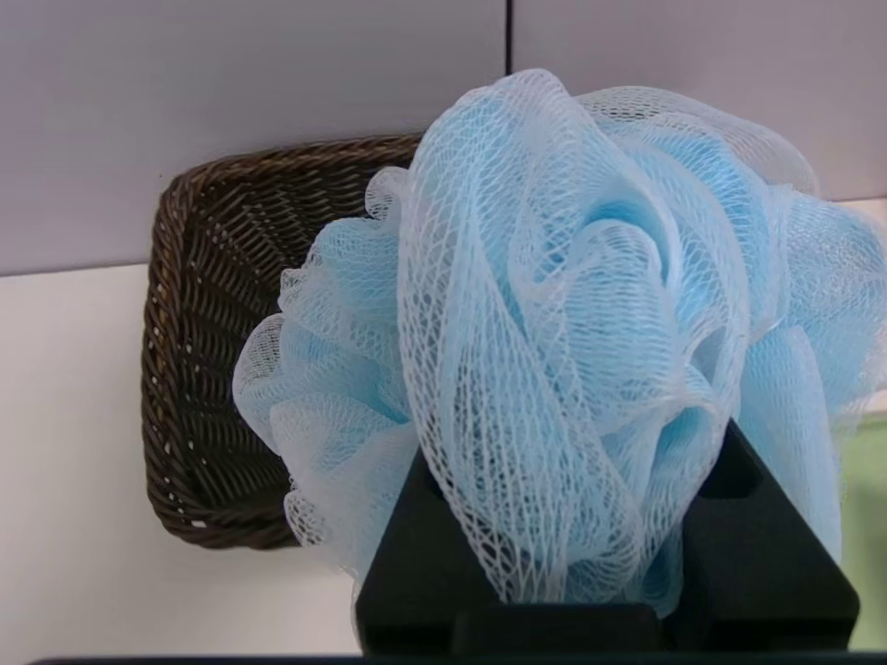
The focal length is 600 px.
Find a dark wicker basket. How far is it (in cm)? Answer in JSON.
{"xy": [247, 206], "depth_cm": 33.0}
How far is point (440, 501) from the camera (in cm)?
11.2
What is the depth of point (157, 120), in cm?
31.5
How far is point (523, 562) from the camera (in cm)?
10.1
